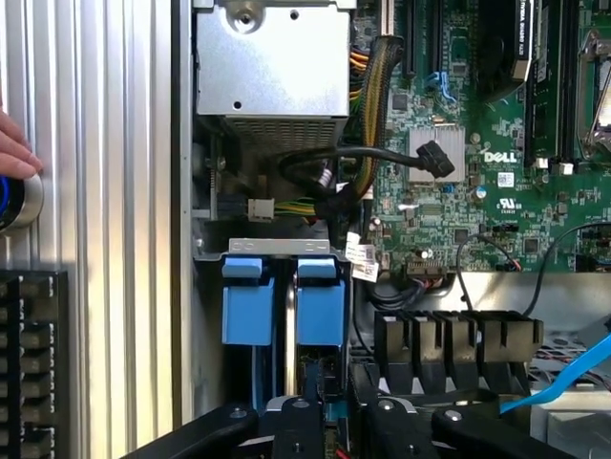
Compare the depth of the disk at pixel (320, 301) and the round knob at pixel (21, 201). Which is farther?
The round knob.
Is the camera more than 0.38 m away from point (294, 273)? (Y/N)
N.
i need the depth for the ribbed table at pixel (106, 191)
Approx. 0.32 m.
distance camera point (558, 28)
Approx. 0.27 m.
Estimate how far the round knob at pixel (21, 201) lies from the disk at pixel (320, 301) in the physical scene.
Approx. 0.28 m.
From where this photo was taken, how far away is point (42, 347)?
Approx. 0.30 m.
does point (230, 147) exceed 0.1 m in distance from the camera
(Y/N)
Y.
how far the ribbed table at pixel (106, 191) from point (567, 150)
Approx. 0.38 m.
